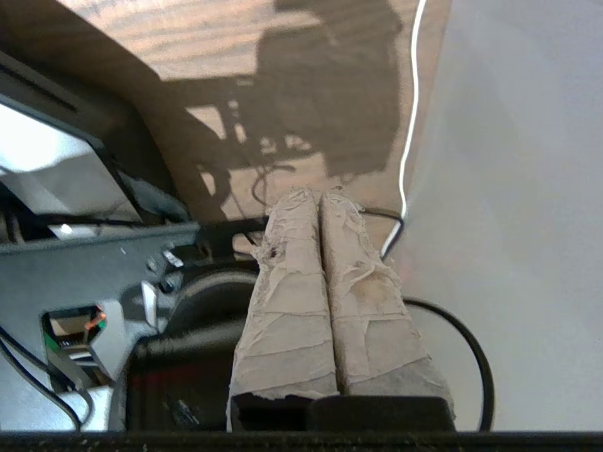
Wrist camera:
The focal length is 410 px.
camera-to-point at (433,118) distance - 69.8cm
nearer the camera, the point at (17,186) or the point at (352,193) - the point at (17,186)
the point at (580,76) to the point at (12,283) straight line - 51.1cm
Euclidean distance the point at (17,186) to the point at (433,118) - 60.9cm
